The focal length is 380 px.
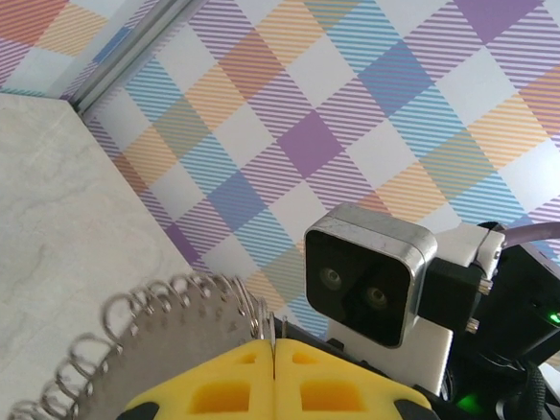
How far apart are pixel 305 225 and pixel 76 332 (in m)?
0.416

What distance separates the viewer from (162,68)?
2.299ft

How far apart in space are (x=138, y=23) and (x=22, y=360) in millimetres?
560

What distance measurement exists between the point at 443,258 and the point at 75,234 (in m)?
0.498

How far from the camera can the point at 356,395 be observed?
0.222 feet

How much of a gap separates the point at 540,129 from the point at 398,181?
226 millimetres

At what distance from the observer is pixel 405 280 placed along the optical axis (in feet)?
0.415

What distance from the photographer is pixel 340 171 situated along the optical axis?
26.49 inches

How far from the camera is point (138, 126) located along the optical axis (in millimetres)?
733

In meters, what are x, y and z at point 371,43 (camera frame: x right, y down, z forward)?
(0.150, -0.272, 0.622)

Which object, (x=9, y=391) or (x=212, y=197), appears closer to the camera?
(x=9, y=391)

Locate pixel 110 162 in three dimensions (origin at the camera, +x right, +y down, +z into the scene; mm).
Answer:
(-304, -85, 669)

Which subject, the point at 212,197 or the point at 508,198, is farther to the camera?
the point at 212,197

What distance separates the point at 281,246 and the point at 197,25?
43.1 cm

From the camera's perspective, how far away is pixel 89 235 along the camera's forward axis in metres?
0.521

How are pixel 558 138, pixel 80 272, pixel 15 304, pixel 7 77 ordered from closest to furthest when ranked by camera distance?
pixel 15 304, pixel 80 272, pixel 7 77, pixel 558 138

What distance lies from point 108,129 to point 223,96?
0.824 feet

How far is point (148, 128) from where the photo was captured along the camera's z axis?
72.9 cm

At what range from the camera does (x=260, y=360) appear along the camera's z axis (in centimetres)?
7.8

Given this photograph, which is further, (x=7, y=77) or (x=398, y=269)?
(x=7, y=77)

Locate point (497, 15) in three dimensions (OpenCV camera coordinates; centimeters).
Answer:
(32.9, -29.4, 57.8)

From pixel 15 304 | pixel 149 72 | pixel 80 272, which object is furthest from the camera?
pixel 149 72

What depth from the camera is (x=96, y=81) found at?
2.288 feet
